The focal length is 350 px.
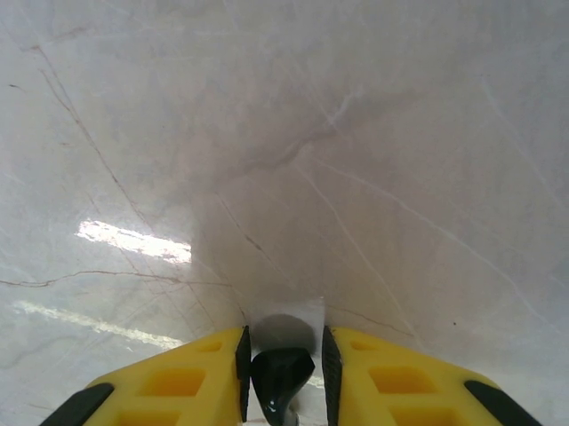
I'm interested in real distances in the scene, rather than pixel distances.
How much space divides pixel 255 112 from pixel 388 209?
35mm

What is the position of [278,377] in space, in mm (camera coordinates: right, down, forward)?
(0, 41, 88)

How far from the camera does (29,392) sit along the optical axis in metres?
0.110

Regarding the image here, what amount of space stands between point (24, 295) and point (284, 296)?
0.235 ft

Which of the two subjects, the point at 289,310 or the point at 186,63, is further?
the point at 289,310

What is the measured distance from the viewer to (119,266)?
0.088m

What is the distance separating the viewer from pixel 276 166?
75mm

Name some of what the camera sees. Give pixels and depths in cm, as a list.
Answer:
- black earbud [281,377]: 8.8 cm

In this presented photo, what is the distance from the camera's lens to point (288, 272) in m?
0.085

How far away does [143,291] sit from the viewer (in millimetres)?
91

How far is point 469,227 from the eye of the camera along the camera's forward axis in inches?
3.02

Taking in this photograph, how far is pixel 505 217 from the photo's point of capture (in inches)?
2.96

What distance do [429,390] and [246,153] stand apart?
0.057 meters

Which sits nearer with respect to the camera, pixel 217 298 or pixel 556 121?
pixel 556 121

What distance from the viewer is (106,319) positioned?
96mm

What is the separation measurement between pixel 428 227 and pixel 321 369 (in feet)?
0.163

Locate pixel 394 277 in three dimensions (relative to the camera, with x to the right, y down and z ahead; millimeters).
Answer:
(27, 15, 83)
